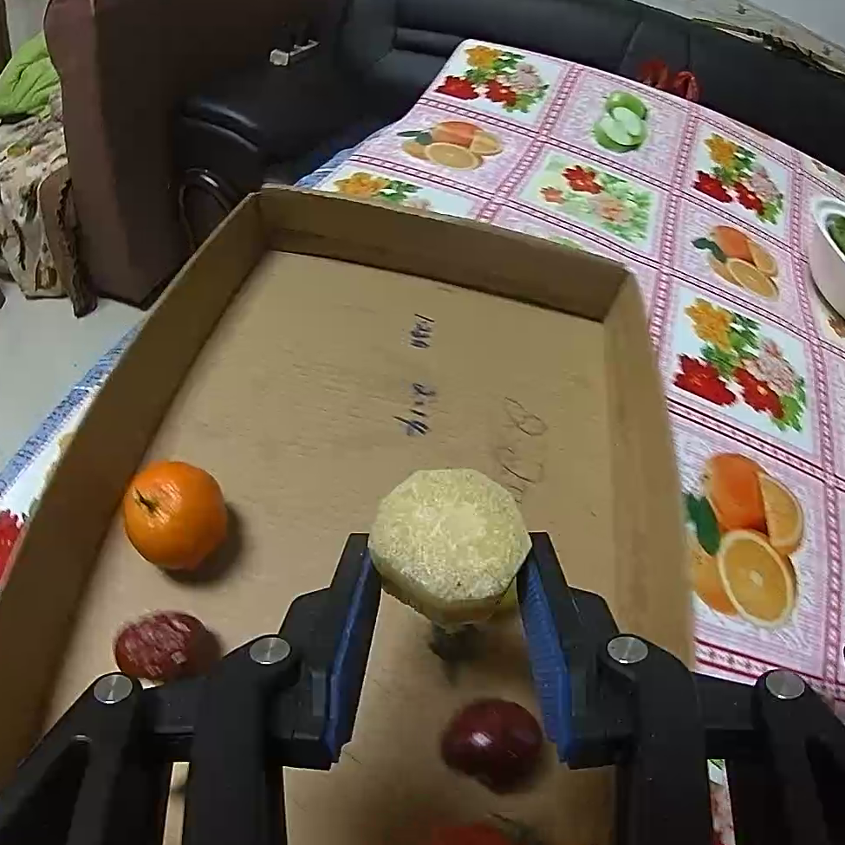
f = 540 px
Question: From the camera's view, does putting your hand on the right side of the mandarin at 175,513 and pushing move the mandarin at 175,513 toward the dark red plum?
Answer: No.

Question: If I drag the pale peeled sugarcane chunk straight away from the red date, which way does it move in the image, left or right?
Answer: Right.

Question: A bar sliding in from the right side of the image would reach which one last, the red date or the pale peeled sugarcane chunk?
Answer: The red date.

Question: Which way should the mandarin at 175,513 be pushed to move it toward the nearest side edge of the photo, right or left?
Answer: Left.

